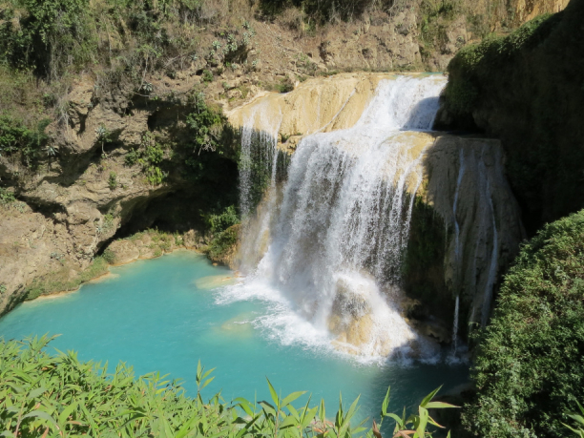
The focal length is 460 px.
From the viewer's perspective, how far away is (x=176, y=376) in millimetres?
9300

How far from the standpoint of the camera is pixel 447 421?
295 inches

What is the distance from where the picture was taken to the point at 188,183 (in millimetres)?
15840

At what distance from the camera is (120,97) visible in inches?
544

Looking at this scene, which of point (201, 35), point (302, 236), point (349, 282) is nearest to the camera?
point (349, 282)

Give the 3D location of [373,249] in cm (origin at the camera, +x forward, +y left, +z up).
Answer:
(1081, -195, -73)

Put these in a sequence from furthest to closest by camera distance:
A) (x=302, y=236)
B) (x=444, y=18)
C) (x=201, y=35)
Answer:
(x=444, y=18)
(x=201, y=35)
(x=302, y=236)

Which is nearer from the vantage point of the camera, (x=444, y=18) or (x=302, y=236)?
(x=302, y=236)

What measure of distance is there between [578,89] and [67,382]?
9496mm

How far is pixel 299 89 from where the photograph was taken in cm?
1468

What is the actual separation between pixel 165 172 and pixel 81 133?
2878mm

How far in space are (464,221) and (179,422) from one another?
779cm

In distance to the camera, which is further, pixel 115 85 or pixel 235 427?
pixel 115 85

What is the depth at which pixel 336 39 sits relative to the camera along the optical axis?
62.5 ft

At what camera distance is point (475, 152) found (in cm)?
1002

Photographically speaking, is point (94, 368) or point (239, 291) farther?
point (239, 291)

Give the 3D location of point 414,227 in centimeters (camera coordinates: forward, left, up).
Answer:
(1010, -273, -19)

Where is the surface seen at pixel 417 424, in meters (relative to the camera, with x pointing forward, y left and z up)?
(2.55, -0.71, -1.16)

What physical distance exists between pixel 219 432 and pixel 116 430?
1.02 metres

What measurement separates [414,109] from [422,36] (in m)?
8.41

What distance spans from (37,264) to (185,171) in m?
5.21

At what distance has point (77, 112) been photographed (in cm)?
1296

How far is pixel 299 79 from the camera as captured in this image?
1677cm
